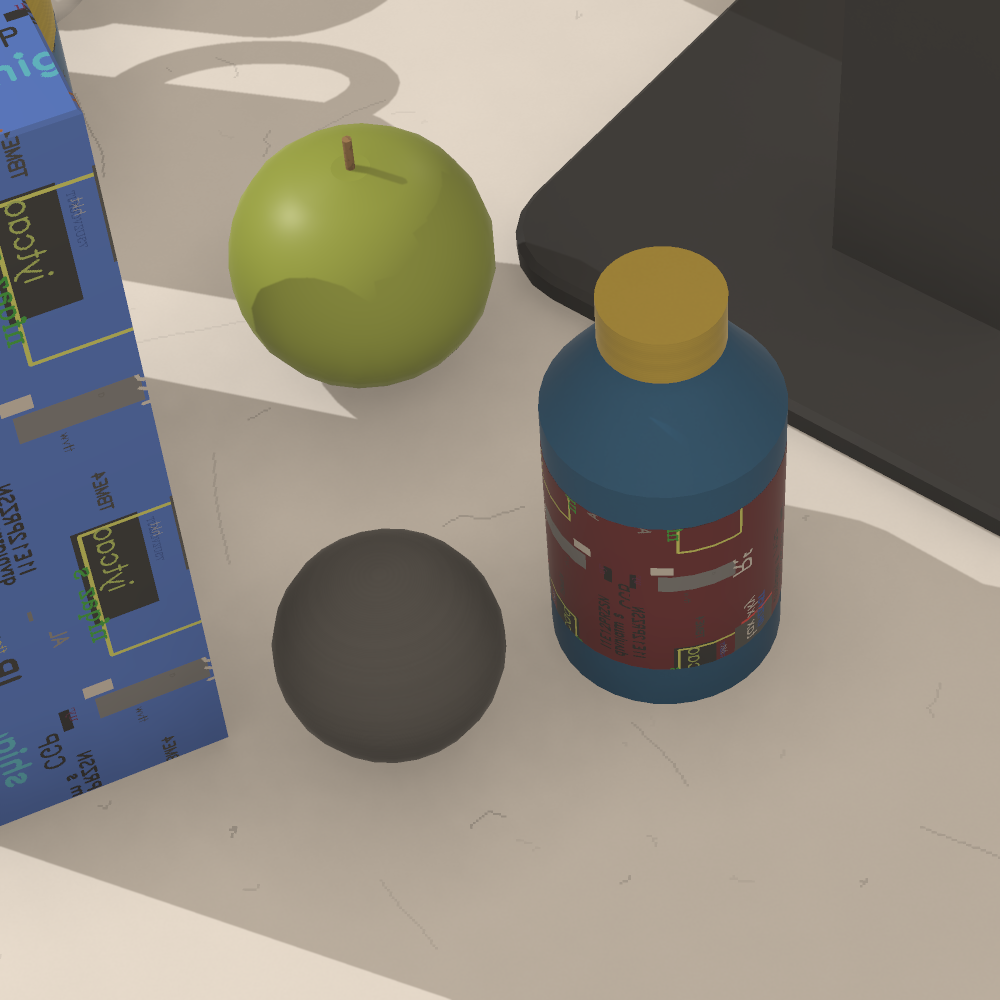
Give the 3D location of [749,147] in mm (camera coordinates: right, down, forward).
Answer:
(72, -101, 807)

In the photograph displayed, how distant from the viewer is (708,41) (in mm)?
837

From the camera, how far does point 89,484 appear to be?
611mm

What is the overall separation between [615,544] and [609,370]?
0.146 feet

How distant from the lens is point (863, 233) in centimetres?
76.8

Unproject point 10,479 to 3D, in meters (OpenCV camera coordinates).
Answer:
(-0.105, -0.004, 0.600)

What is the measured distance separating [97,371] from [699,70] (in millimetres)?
298

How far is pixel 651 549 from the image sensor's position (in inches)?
25.63

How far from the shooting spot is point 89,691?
0.663 m

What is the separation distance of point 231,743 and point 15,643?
7.9 centimetres

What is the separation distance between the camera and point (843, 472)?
74.3 cm

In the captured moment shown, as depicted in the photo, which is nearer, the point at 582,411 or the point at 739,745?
the point at 582,411

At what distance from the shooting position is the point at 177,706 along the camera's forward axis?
682 millimetres

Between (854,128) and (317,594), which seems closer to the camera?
(317,594)

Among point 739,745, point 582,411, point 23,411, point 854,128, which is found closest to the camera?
point 23,411

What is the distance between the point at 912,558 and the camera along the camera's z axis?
28.50 inches

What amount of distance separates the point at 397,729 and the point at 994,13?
22.5cm

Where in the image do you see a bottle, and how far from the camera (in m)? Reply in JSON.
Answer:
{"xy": [664, 485], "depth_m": 0.635}
